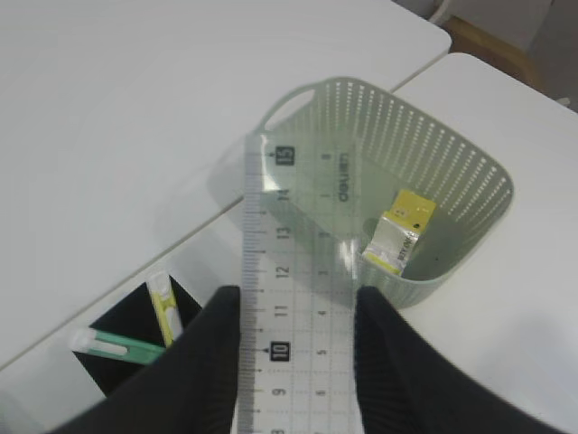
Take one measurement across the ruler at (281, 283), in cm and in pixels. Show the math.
True size ≈ 2.9 cm
Endpoints: (242, 283), (352, 283)
Size in the image = 352 - 242 = 110 px
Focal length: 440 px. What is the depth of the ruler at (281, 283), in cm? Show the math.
Depth = focal length · true size / size in the image = 440 · 2.9 / 110 = 11.6 cm
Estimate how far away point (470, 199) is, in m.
0.42
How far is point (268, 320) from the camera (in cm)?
11.7
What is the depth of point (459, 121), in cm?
53.0
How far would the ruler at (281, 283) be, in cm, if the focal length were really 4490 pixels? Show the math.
Depth = focal length · true size / size in the image = 4490 · 2.9 / 110 = 118.4 cm
